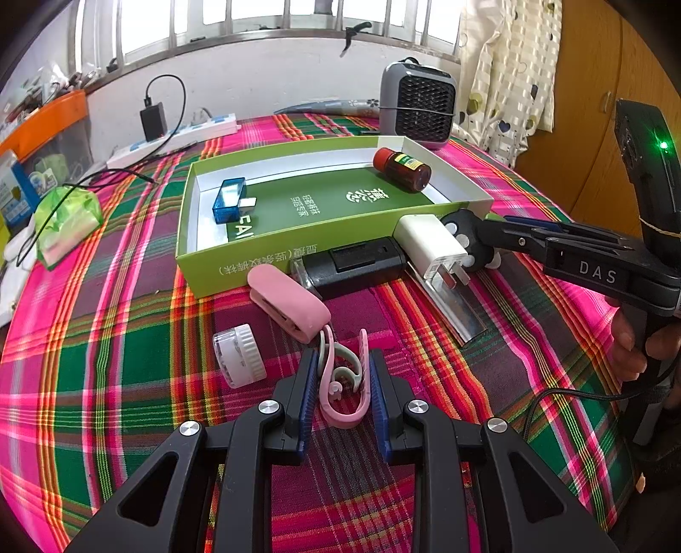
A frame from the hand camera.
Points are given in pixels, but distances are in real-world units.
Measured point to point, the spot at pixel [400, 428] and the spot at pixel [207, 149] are 414 millimeters apart.
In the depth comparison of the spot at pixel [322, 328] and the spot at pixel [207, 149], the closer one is the spot at pixel [322, 328].
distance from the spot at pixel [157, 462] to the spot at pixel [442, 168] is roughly 296 millimeters
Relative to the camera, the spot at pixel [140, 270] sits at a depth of 160 millimeters.
